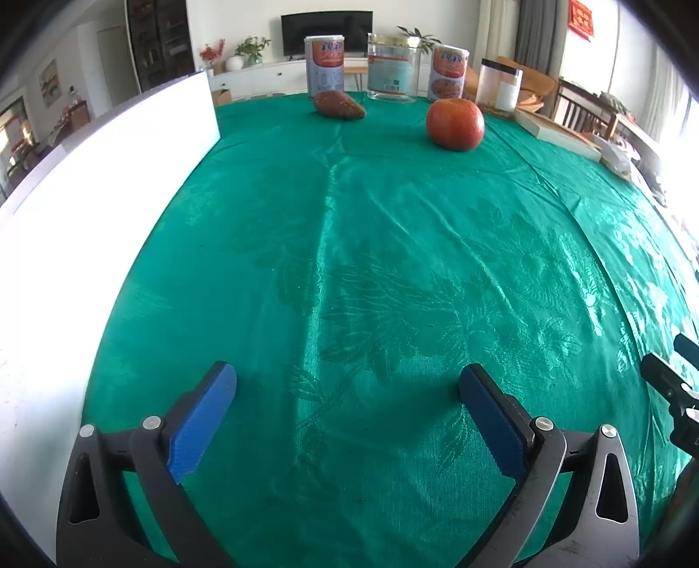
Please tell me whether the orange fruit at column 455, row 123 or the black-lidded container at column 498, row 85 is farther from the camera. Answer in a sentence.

Between the orange fruit at column 455, row 123 and the black-lidded container at column 498, row 85, the greater distance from the camera belongs to the black-lidded container.

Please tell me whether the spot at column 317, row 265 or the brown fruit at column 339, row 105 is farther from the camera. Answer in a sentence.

Between the spot at column 317, row 265 and the brown fruit at column 339, row 105, the greater distance from the camera belongs to the brown fruit at column 339, row 105.

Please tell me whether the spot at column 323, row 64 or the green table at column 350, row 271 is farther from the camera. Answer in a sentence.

Between the spot at column 323, row 64 and the green table at column 350, row 271, the greater distance from the camera belongs to the spot at column 323, row 64.

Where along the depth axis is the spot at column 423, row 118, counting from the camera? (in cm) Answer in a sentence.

The distance between the lens and the spot at column 423, row 118 is 31.9 centimetres.

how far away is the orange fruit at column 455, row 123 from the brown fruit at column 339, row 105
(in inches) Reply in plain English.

Straight-line distance, the brown fruit at column 339, row 105 to the orange fruit at column 455, row 123: 5.8 inches.

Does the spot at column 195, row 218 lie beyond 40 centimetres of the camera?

Nope.

